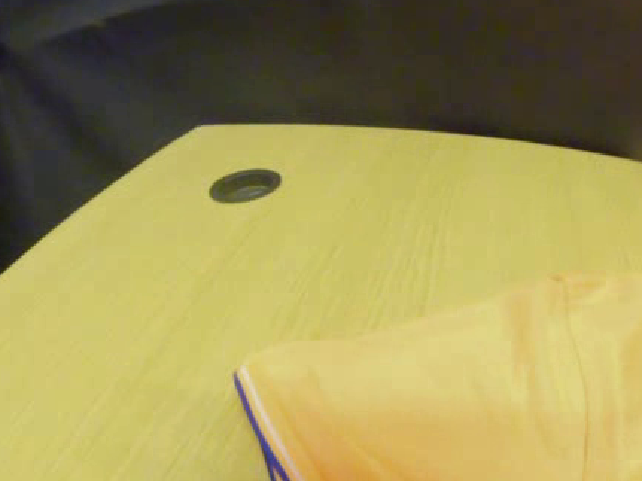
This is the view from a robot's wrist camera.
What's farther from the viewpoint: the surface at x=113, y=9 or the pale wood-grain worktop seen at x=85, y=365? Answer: Farther: the surface at x=113, y=9
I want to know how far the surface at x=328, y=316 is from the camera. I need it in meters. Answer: Close to 0.24 meters.
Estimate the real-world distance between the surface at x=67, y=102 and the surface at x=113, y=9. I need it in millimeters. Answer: That's roughly 165 millimeters.
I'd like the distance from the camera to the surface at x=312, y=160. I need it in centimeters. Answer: Its depth is about 41 centimeters.
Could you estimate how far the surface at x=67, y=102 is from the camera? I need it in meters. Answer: I'd say 0.57 meters.
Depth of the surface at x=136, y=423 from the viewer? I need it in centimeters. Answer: Close to 19 centimeters.
